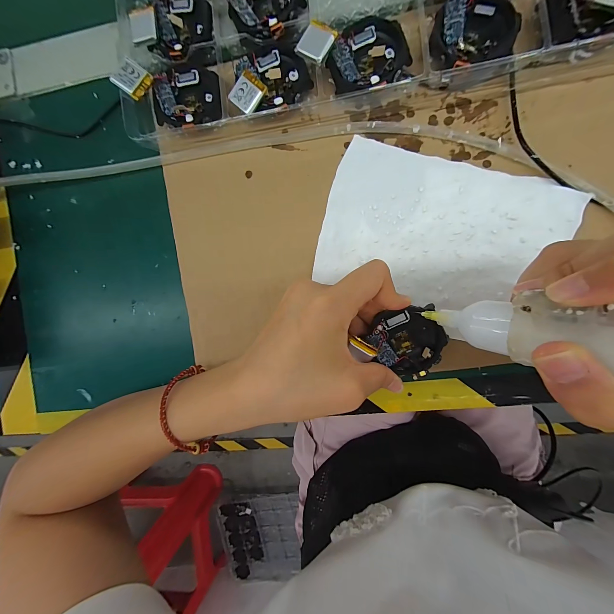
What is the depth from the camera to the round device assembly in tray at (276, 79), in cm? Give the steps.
Edges: (230, 89), (312, 89)
True size across the view ~ 6.0 cm
Size in the image = 312 - 230 = 82 px
Focal length ~ 260 px
Depth = focal length * true size / size in the image = 260 * 6.0 / 82 = 19.0 cm
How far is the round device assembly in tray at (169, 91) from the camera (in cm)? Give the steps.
Edges: (110, 80), (220, 89)
True size across the view ~ 8.3 cm
Size in the image = sqrt((220 - 110)**2 + (89 - 80)**2) = 110 px
Depth = focal length * true size / size in the image = 260 * 8.3 / 110 = 19.6 cm
